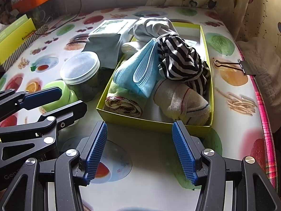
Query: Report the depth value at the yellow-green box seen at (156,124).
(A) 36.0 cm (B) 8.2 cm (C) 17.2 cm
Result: (C)
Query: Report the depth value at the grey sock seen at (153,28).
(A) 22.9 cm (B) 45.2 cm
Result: (A)
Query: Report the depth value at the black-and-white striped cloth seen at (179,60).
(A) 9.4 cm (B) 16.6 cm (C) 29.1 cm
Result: (B)
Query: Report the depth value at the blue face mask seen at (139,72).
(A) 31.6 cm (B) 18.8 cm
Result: (B)
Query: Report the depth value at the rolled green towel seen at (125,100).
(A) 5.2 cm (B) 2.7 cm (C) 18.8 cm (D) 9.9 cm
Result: (C)
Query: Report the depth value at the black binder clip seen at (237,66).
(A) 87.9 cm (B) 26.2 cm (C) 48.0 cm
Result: (B)
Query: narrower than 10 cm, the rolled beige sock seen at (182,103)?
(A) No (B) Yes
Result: (B)
